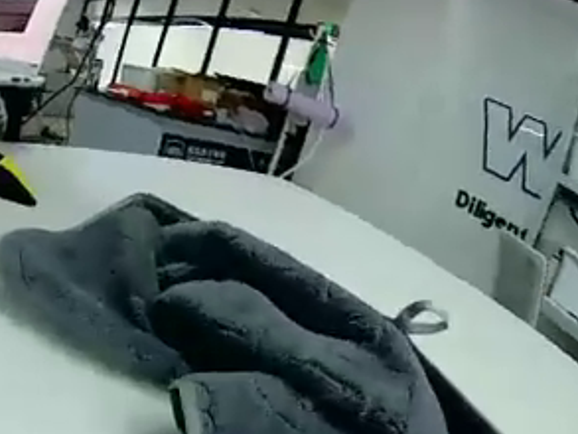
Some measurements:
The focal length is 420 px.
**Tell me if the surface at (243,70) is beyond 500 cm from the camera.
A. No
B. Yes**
A. No

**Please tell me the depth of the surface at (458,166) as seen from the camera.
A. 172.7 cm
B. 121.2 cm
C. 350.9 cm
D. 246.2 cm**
D. 246.2 cm

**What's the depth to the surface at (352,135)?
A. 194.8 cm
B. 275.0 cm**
B. 275.0 cm

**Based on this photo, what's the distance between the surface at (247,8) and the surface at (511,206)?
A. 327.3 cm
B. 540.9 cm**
A. 327.3 cm

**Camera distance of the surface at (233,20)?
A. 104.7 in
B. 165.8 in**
B. 165.8 in

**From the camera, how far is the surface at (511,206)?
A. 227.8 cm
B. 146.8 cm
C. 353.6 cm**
A. 227.8 cm

